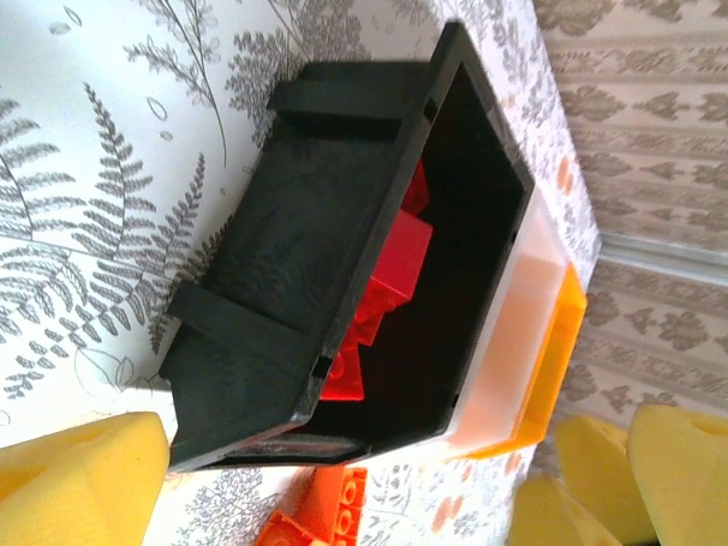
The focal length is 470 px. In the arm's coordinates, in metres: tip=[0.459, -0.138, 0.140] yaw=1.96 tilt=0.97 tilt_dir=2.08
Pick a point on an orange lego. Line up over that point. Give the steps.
Orange lego: at (332, 503)
Where the gripper would land: (106, 293)
Gap right in the image ≈ 0.083 m
Gap up in the image ≈ -0.162 m
Image right, in the arm's axes = (cos(yaw), sin(yaw)) = (cos(1.96), sin(1.96)) = (-0.379, 0.925)
Image up, in the arm's axes = (-sin(yaw), cos(yaw)) = (-0.925, -0.379)
Move = gap right × image right + gap up × image up = 0.083 × (-0.379, 0.925) + (-0.162) × (-0.925, -0.379) = (0.118, 0.138) m
New position = tip + move = (0.459, -0.138) + (0.118, 0.138) = (0.577, 0.000) m
Distance to move = √(0.118² + 0.138²) = 0.182 m
Lined up before the move (within 0.02 m)? 0.182 ≥ 0.02, so no
